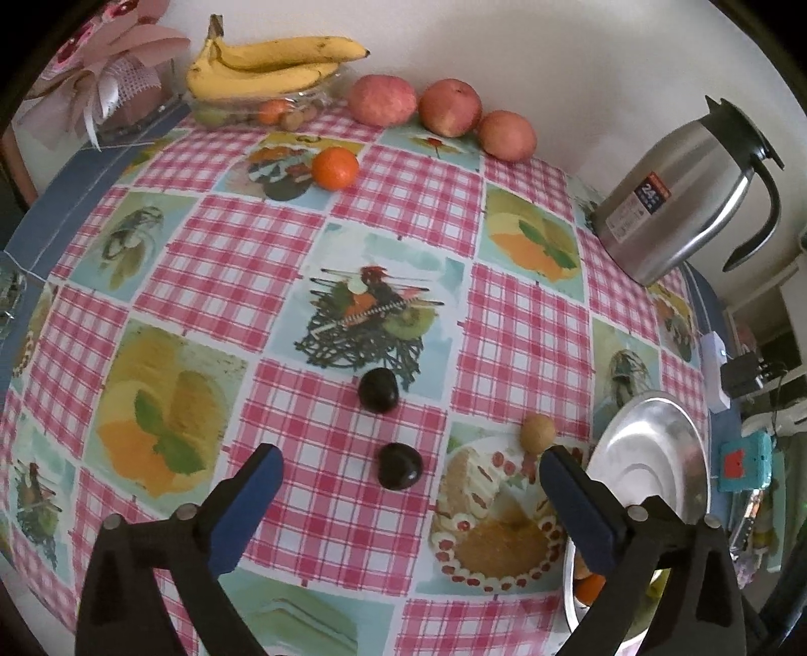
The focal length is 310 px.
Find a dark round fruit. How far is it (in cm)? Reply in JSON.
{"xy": [399, 461], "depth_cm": 16.1}
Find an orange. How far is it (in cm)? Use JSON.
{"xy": [334, 169], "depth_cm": 21.1}
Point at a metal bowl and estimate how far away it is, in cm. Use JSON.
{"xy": [648, 452], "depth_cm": 22.1}
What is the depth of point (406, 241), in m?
0.23
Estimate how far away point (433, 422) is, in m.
0.19
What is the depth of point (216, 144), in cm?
23.3
